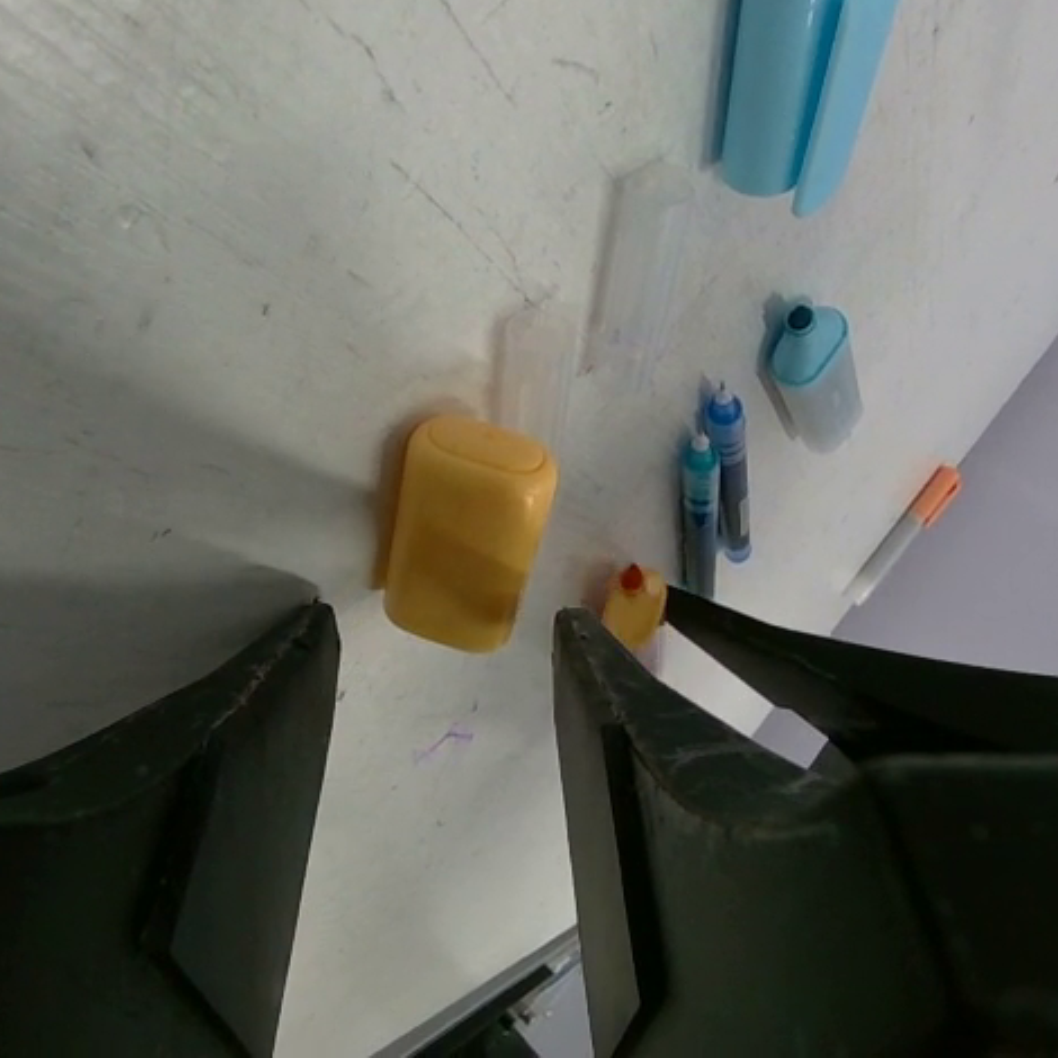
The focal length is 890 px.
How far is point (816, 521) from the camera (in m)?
0.412
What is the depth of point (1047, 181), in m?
0.353
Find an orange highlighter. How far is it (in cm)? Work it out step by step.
Pixel: (942, 489)
Edge pixels: (853, 602), (955, 470)
Span in pixels = sqrt((955 - 853)^2 + (602 - 470)^2) = 167 px
True span ≈ 11.7 cm
Depth = focal length * true span / span in pixels = 890 * 11.7 / 167 = 62.4 cm
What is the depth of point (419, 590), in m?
0.148
